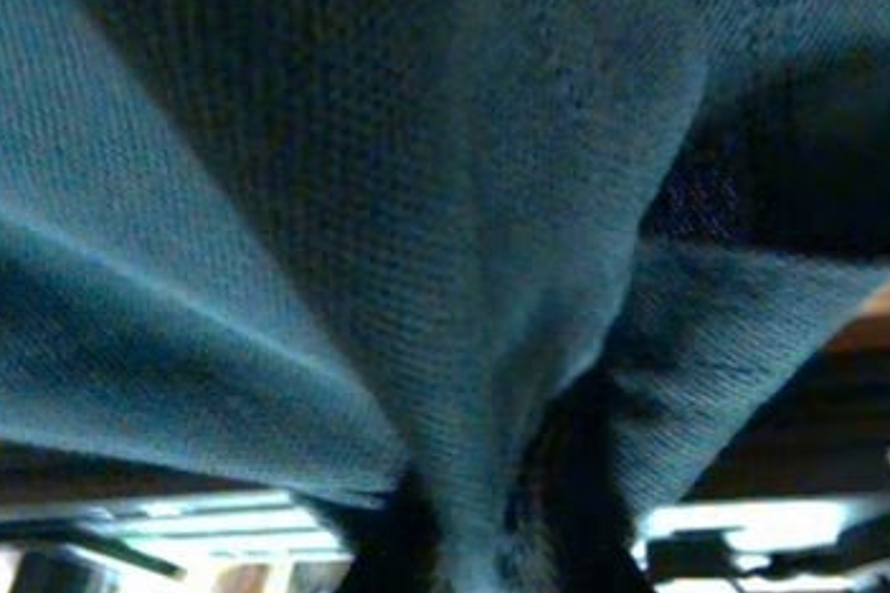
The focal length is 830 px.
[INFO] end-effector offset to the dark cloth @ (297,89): 1.5 centimetres left, 5.1 centimetres up and 0.7 centimetres back
